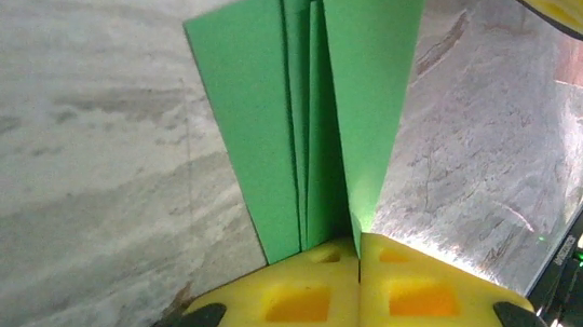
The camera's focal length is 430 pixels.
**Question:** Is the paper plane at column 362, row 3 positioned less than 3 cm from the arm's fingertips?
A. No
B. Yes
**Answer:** A. No

